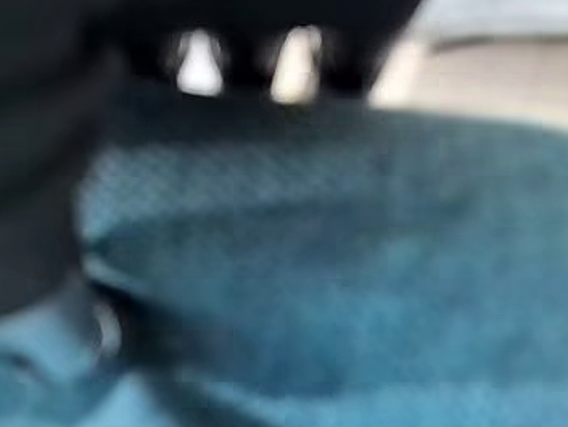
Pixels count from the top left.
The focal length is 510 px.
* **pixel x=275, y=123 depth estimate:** 4.1 inches
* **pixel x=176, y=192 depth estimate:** 3.8 inches
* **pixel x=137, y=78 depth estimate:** 4.0 inches
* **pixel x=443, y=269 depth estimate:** 3.9 inches
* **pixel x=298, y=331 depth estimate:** 3.7 inches
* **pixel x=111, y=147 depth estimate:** 3.9 inches
